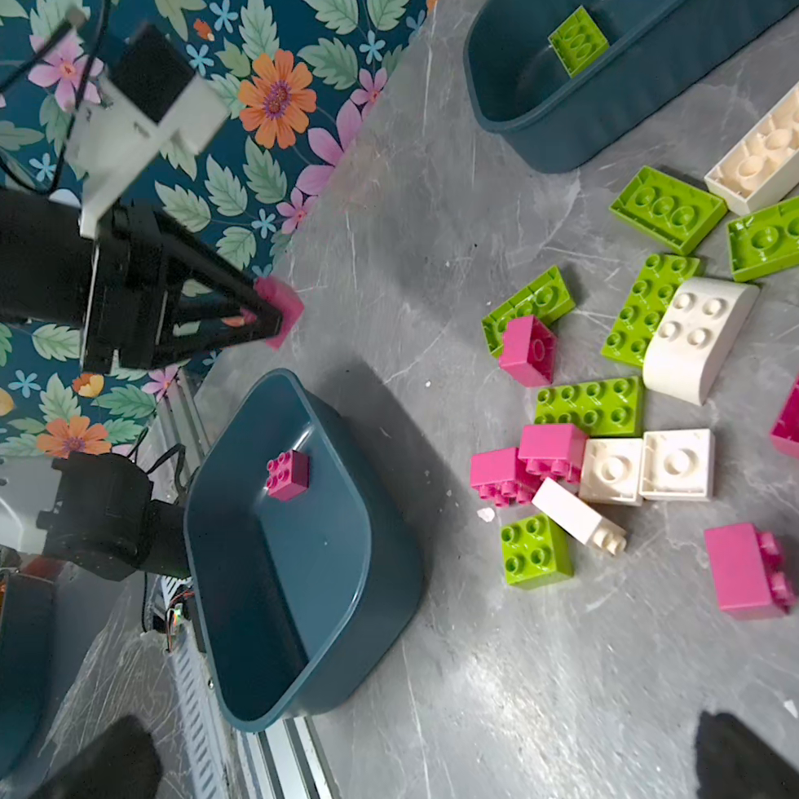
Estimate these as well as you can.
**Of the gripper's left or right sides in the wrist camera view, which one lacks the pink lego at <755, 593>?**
left

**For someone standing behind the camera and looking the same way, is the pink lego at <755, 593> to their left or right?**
right

